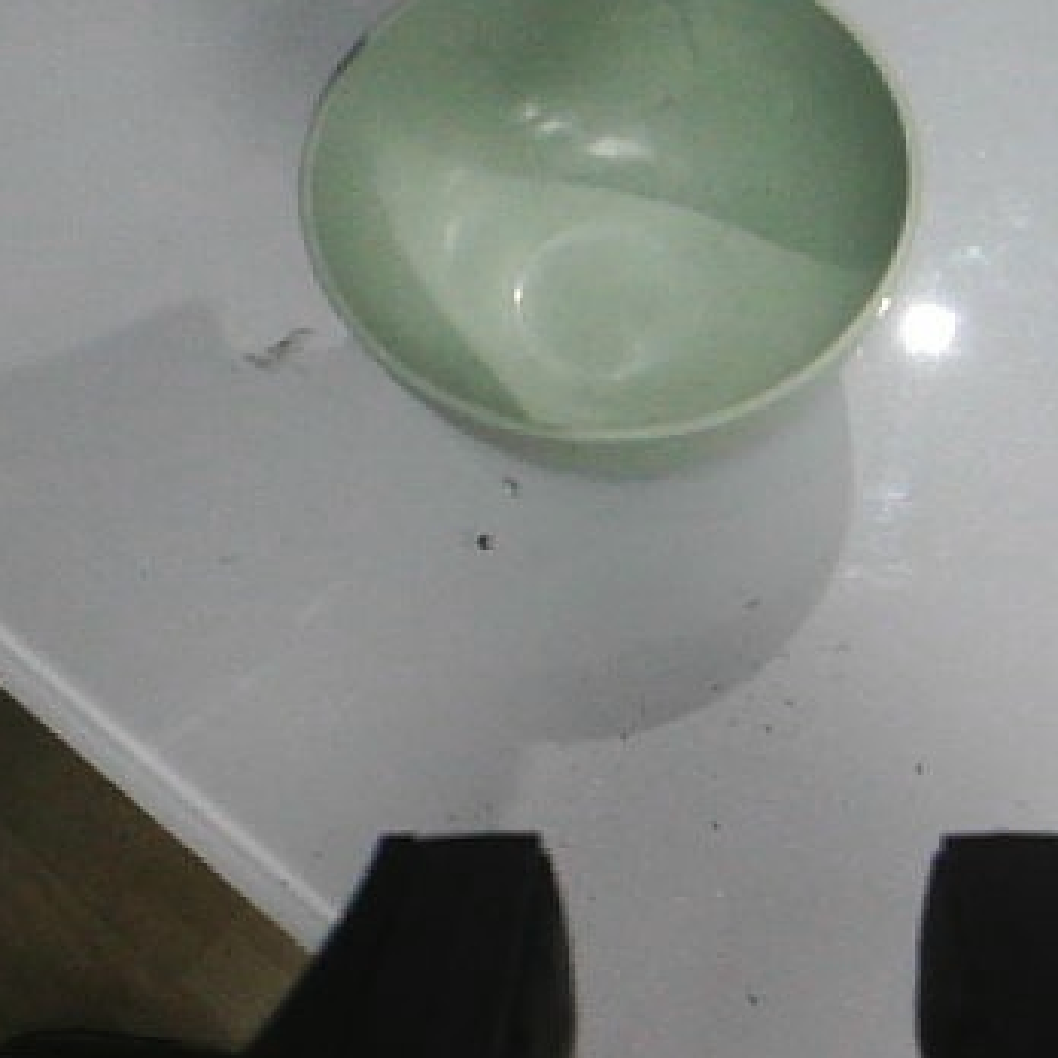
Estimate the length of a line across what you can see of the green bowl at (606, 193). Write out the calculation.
True size ≈ 12.7 cm
Edges: (345, 62), (862, 320)
Size in pixels = √((862 − 345)² + (320 − 62)²) = 578 px
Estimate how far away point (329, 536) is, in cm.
35.4
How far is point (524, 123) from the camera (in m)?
0.369
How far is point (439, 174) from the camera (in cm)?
35.5
